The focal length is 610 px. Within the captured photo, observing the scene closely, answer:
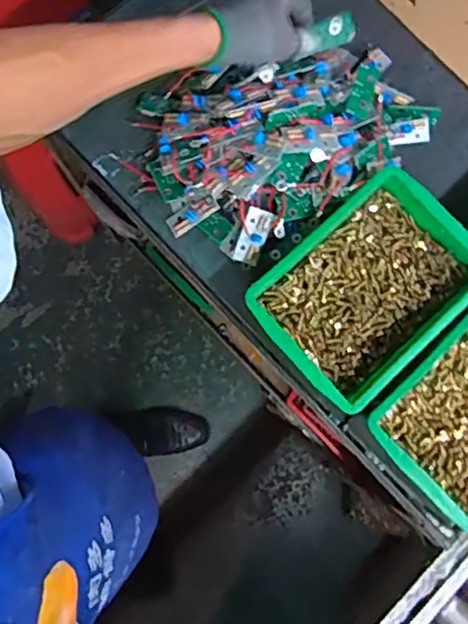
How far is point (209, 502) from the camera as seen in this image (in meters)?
1.472

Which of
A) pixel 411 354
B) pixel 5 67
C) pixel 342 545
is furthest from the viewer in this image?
pixel 342 545

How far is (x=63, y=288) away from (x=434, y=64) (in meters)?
1.034

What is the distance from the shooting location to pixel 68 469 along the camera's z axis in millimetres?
575

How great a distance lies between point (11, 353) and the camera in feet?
4.825

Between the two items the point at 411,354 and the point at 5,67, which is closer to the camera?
the point at 5,67

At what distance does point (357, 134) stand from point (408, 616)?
0.564 m

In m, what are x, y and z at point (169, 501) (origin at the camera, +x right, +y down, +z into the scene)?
(-0.146, 0.431, 1.459)

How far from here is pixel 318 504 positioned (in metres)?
1.436

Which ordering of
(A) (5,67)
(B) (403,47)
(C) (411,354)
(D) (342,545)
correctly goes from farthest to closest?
(D) (342,545) > (B) (403,47) > (C) (411,354) > (A) (5,67)

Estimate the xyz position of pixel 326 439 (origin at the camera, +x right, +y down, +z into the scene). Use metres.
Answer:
(0.160, 0.215, 1.061)

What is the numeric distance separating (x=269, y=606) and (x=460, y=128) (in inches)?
43.08

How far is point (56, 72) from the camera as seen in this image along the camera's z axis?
1.443ft

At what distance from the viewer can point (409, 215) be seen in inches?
28.86

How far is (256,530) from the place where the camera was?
1446 mm

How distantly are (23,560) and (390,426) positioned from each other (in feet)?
1.405

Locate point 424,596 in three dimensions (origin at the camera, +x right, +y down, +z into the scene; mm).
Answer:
(219, 323, 723)

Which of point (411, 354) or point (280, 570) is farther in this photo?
point (280, 570)

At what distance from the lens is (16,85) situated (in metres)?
0.419

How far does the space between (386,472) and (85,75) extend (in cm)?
54.9

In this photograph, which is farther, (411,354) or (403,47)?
(403,47)

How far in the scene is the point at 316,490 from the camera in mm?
1442

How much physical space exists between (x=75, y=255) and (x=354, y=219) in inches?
36.92
